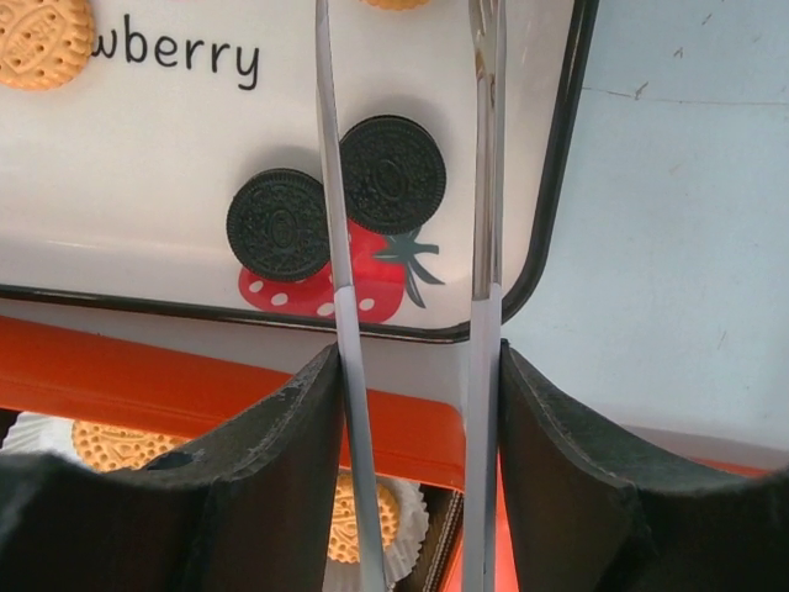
The golden round cookie at (20, 37) is positioned to the gripper's left.
Looking down the gripper's axis, the fingertips are behind the black cookie at (393, 172) by 90 millimeters.
The approach-axis offset between the TCP and the golden round cookie at (20, 37) is 111 millimeters.
The left/right displacement of the black cookie at (393, 172) relative to the tool tip is 11 millimeters left.
